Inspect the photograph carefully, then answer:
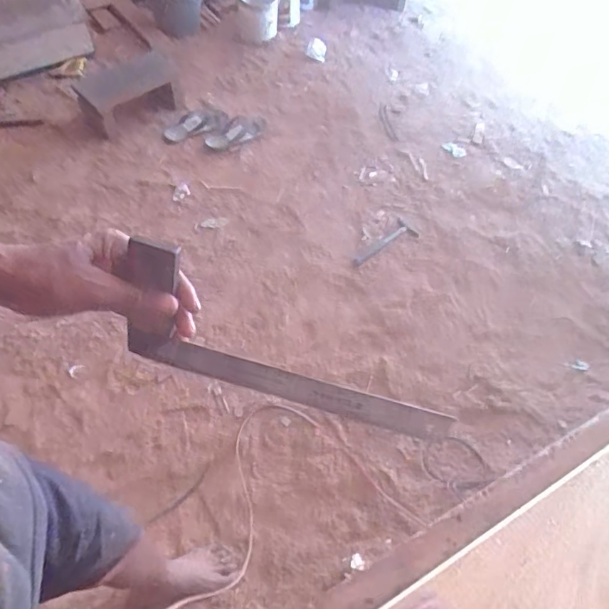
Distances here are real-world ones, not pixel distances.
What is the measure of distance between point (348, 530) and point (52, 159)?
1482 mm

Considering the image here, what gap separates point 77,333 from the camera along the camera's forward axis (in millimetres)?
1398

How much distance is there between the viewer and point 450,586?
0.42 m

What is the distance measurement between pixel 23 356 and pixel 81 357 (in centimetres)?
16.1

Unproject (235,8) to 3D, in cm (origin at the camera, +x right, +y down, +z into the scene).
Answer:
(-26.3, -112.5, 191.0)

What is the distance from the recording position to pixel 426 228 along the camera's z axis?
162.8cm

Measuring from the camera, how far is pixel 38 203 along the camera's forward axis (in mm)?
1620

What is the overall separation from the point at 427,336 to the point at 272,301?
1.492 feet

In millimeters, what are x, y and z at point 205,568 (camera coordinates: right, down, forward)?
(-216, 576, 1096)

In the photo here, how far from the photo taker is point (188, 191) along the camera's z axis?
166.4 cm

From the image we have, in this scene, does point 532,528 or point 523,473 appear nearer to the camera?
point 532,528

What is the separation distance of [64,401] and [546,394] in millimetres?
1267

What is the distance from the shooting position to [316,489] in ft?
3.99

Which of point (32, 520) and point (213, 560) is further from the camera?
point (213, 560)

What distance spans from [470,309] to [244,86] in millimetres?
1279

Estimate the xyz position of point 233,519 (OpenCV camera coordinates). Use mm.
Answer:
(-165, 499, 1171)

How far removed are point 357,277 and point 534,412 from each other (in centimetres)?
61.5

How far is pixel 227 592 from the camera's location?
1.09m

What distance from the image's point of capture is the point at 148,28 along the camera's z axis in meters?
1.97

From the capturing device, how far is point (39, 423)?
1.23 metres

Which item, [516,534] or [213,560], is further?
[213,560]

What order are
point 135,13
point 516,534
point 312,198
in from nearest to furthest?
point 516,534 < point 312,198 < point 135,13

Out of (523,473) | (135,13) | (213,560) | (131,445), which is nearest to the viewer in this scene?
(523,473)
